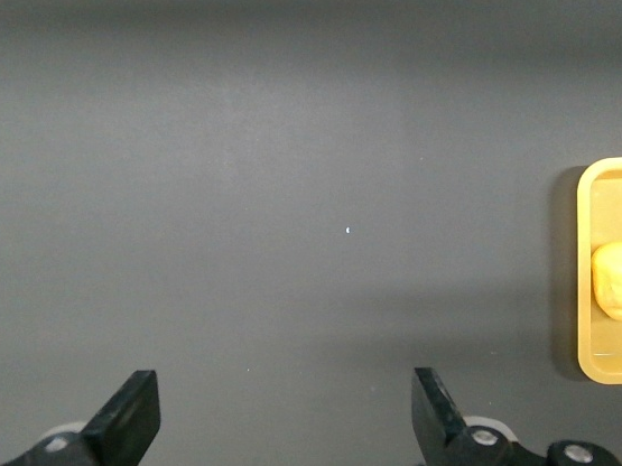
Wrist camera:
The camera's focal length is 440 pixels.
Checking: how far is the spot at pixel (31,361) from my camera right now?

568 mm

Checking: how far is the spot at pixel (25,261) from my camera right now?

558 mm

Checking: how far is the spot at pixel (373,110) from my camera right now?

519 mm

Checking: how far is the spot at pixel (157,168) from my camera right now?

539 mm

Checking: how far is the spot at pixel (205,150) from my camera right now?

534 mm

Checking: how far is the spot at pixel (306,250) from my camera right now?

537 mm

